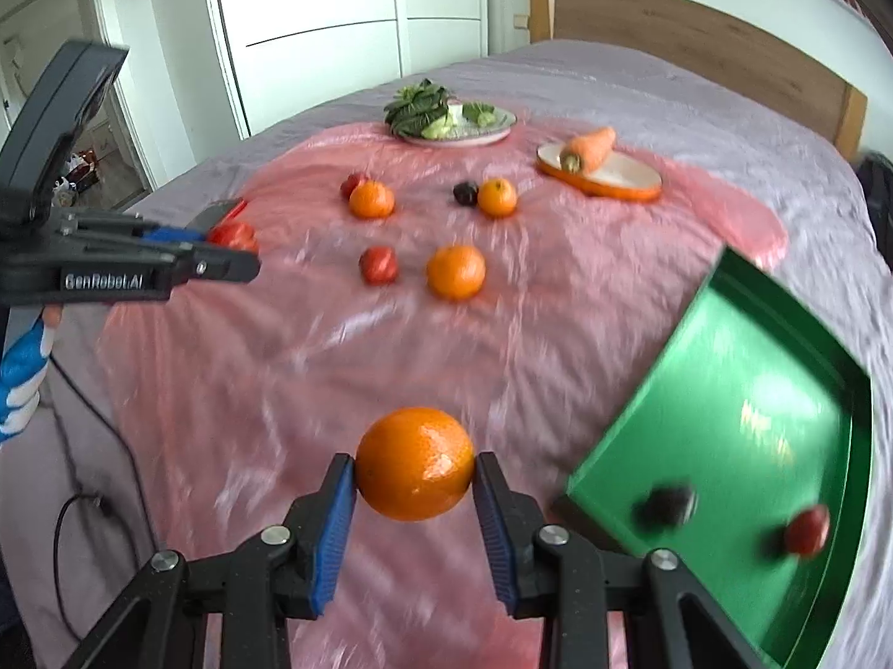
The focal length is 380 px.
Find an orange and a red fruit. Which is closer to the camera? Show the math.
Orange: pixel (415, 461), depth ≈ 10.8 cm
Red fruit: pixel (378, 263), depth ≈ 28.8 cm
Depths: 10.8 < 28.8
Answer: orange
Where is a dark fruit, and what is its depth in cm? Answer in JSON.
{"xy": [467, 193], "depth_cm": 35.5}
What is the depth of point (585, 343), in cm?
22.9
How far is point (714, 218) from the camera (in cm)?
32.0
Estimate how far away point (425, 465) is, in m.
0.108
